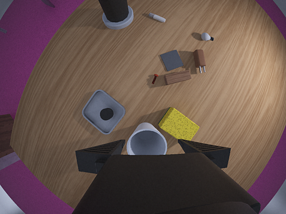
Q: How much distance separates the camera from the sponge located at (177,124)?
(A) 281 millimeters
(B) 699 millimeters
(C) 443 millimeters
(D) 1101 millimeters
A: A
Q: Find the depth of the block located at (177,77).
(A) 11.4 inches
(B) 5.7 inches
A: A
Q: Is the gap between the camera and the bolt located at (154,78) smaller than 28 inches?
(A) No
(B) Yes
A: B
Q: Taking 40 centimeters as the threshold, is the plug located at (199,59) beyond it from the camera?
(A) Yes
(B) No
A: B
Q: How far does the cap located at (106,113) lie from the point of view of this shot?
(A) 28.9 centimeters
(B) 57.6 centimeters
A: A
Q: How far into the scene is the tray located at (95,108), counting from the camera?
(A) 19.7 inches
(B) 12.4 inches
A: B
